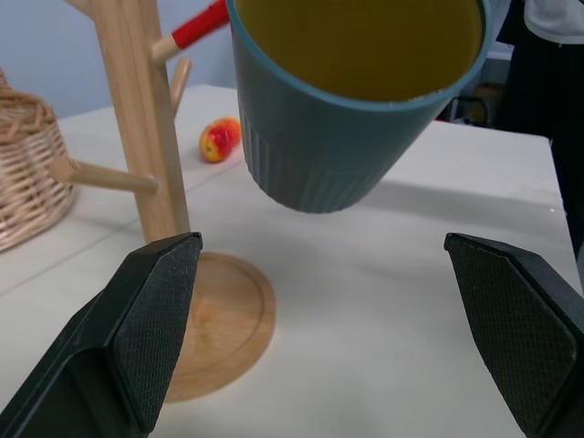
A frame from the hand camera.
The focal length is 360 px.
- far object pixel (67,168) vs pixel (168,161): pixel (168,161)
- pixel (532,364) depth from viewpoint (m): 0.066
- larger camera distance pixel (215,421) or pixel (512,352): pixel (215,421)
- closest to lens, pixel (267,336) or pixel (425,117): pixel (425,117)
